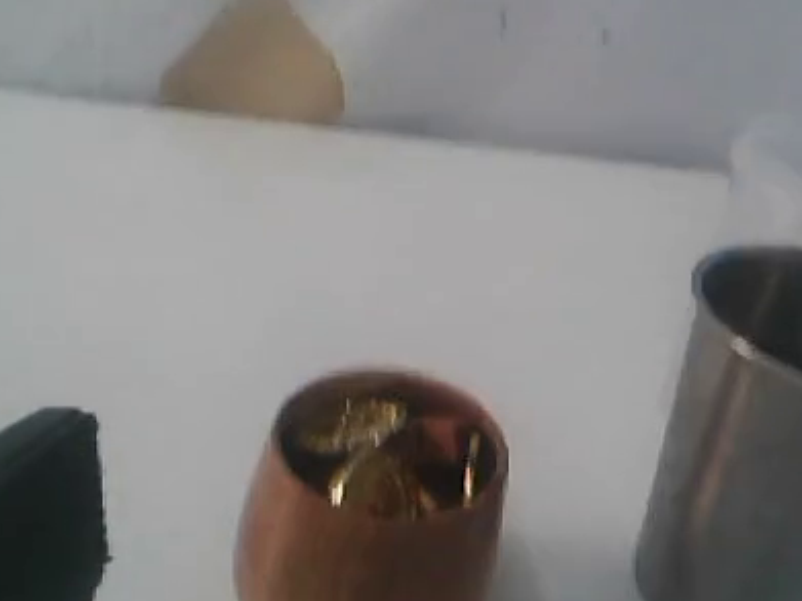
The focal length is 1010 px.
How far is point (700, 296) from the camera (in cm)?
31.1
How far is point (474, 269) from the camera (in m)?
0.53
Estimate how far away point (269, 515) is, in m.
0.27
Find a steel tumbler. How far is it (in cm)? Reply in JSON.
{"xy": [790, 450], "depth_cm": 28.1}
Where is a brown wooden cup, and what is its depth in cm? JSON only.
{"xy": [372, 530], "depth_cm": 25.1}
